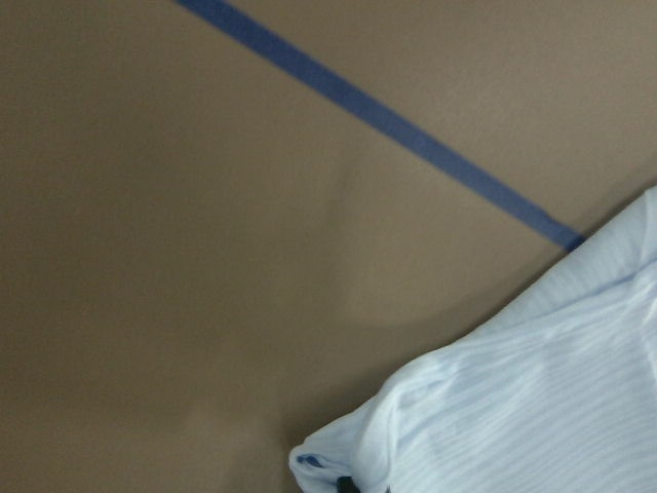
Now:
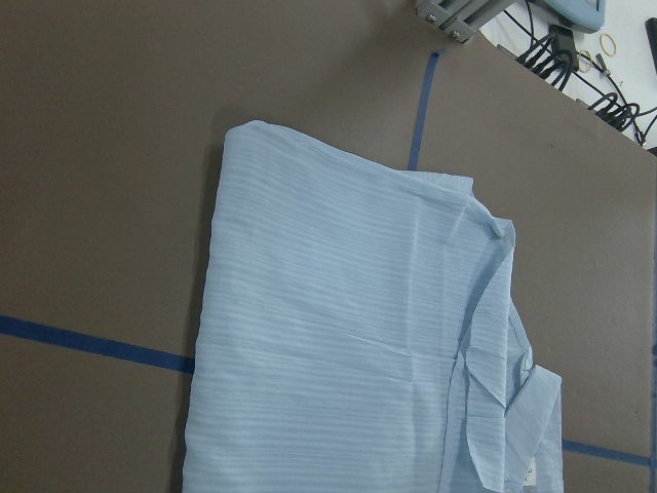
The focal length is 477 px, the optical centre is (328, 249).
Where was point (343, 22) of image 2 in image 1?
out of view
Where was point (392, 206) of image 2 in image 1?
out of view
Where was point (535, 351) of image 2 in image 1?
out of view
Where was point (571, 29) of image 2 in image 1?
out of view
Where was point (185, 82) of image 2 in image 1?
out of view
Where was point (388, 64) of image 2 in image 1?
out of view
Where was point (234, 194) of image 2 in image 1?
out of view
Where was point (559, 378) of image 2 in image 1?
out of view
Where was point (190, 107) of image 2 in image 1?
out of view
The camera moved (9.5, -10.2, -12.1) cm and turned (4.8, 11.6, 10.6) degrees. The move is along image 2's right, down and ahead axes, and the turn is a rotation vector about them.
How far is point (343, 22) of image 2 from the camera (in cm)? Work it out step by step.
In image 1: out of view, so can't triangulate
Depth by eye: about 43.5 cm
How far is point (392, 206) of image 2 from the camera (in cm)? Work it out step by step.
In image 1: out of view, so can't triangulate
Depth by eye: about 42.5 cm
